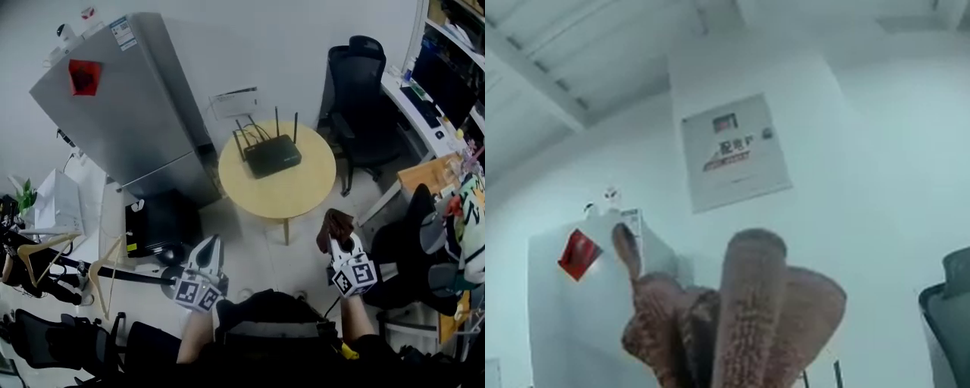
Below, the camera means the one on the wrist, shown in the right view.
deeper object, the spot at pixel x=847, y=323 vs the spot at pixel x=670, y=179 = the spot at pixel x=670, y=179
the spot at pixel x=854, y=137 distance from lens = 46.8 in
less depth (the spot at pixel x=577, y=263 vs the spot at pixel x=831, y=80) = the spot at pixel x=577, y=263
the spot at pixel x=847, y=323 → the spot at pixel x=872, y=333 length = 4.2 in
